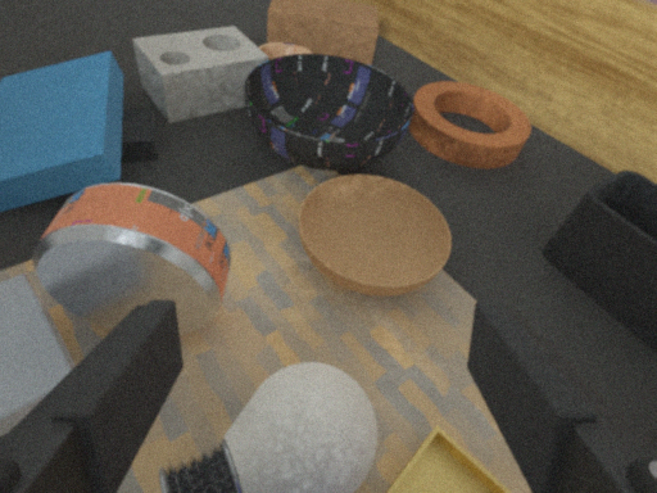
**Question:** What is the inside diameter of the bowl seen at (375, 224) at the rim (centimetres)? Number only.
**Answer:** 9.8

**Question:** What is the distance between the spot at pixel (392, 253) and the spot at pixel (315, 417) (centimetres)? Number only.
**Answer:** 15.7

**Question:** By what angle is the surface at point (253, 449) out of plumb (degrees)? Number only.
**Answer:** 58

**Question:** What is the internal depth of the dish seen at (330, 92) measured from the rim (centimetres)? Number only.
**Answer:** 4.3

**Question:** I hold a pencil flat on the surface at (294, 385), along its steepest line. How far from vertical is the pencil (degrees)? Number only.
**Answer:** 63

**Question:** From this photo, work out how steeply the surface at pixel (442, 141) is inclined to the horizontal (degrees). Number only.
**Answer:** 90

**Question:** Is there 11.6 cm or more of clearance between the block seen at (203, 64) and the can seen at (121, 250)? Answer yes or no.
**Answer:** Yes.

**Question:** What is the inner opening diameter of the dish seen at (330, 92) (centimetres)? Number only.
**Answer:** 13.6

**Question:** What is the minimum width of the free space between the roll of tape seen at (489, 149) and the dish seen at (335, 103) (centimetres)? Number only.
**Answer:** 2.6

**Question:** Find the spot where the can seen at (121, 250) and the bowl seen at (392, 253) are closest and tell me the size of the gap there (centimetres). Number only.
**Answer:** 4.8

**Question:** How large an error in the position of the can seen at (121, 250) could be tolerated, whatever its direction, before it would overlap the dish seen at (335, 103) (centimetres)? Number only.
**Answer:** 11.5

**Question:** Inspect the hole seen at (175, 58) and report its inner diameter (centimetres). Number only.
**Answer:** 2.5

